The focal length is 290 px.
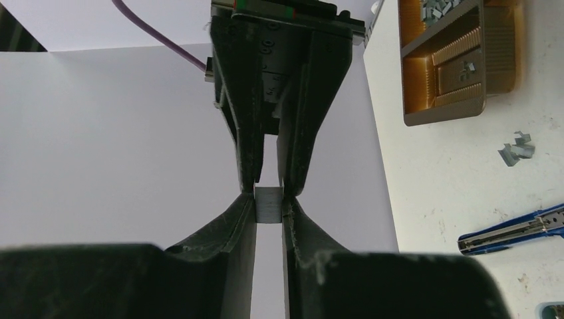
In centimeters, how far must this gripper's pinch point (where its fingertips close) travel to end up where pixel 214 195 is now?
57.7

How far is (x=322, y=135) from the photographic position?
29.75 inches

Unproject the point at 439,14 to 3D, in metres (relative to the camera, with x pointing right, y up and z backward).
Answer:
(0.237, 0.221, -0.423)

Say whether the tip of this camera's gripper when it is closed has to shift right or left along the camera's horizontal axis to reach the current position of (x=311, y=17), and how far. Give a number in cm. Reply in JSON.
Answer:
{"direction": "right", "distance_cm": 2.1}

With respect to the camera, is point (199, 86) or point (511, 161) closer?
point (511, 161)

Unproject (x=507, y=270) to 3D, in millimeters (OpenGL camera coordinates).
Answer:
(275, -130, -344)

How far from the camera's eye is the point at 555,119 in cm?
27.3

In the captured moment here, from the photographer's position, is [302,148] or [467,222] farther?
[467,222]

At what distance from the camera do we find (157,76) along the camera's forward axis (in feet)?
2.642

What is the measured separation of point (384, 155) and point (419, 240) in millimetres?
227

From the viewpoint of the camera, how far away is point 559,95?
0.269 meters

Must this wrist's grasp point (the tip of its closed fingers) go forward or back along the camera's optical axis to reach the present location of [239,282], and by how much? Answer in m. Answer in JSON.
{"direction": "back", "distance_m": 0.079}

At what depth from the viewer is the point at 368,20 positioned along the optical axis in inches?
31.40

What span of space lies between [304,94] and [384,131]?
0.622 meters

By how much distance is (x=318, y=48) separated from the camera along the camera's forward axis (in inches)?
5.42

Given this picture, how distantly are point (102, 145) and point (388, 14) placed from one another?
0.764 m

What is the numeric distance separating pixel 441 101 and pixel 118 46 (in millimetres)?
857

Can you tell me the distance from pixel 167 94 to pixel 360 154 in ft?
1.781

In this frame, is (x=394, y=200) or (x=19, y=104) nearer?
(x=394, y=200)

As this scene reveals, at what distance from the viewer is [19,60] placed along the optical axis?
2.689ft

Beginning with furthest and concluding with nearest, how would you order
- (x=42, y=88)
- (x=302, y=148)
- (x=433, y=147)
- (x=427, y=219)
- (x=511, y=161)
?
1. (x=42, y=88)
2. (x=427, y=219)
3. (x=433, y=147)
4. (x=511, y=161)
5. (x=302, y=148)

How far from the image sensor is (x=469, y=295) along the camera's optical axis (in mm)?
30

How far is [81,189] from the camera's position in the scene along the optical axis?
70.4cm

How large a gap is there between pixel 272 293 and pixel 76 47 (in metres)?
0.869

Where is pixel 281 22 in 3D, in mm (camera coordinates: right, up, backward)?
(1, 68, -137)

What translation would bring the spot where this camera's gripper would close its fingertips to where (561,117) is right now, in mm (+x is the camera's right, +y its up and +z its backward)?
(270, 60, -119)

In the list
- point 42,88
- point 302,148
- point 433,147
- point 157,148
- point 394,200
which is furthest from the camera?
point 42,88
